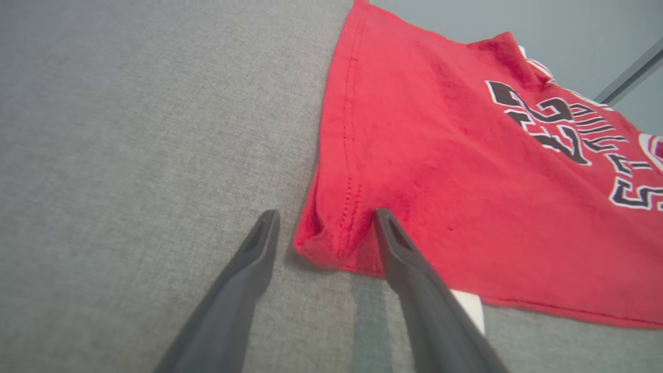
<question>So how far away from us is point <346, 323> in this picture? Round it.</question>
<answer>0.09m</answer>
<question>Estimate depth: point <53, 318>. Round it.</question>
<answer>0.07m</answer>
<question>How much distance separates the camera from point <326, 286>? Round it.</question>
<answer>0.10m</answer>
<question>So how far away from us is point <367, 232> in this picture? Round it.</question>
<answer>0.11m</answer>
